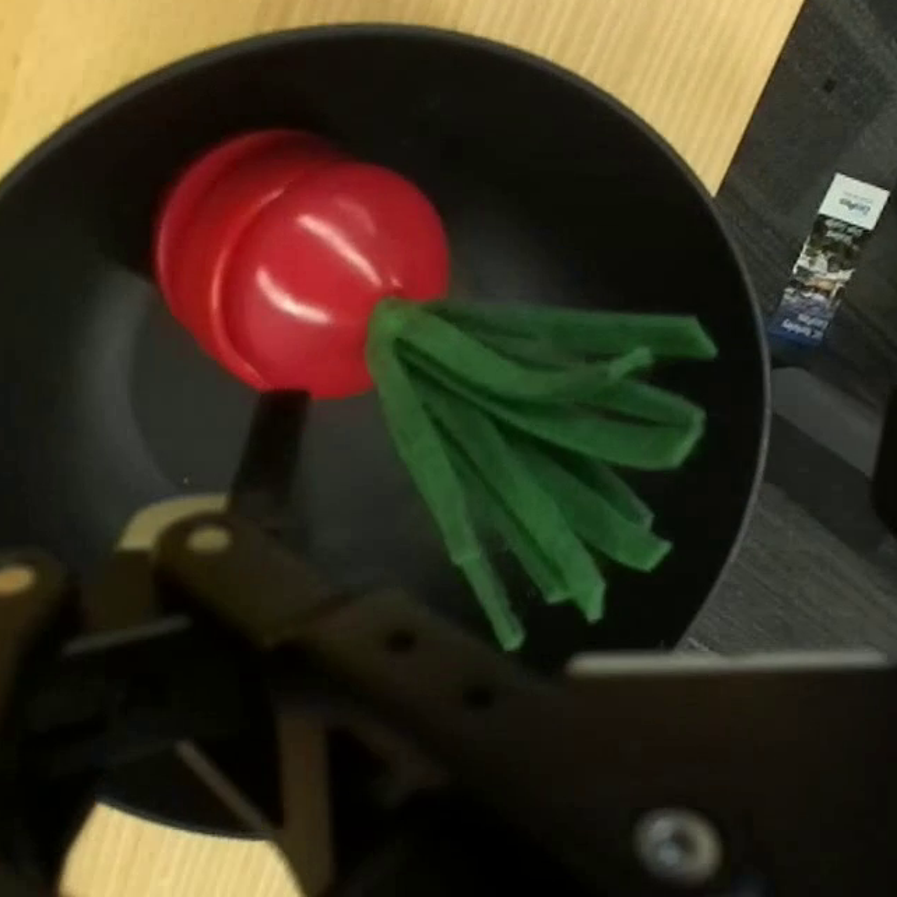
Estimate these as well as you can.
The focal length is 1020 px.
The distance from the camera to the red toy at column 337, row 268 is 18.8 cm.
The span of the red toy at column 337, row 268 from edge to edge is 4.8 cm.
